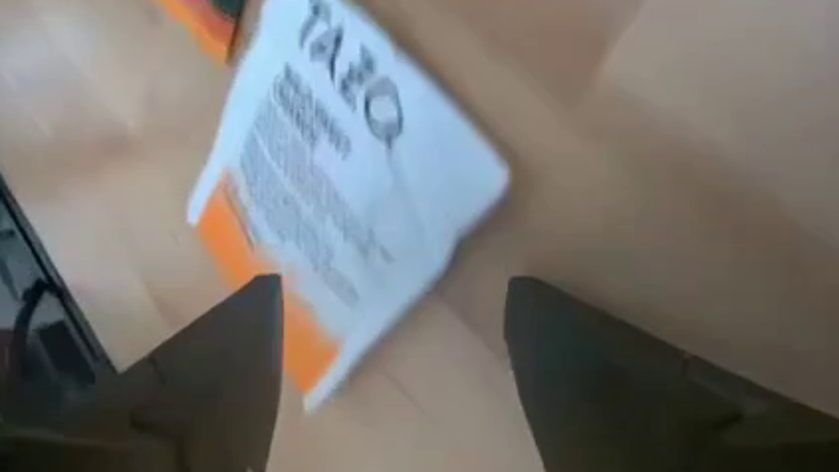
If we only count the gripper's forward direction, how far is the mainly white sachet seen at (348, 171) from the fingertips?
around 1.0 inches
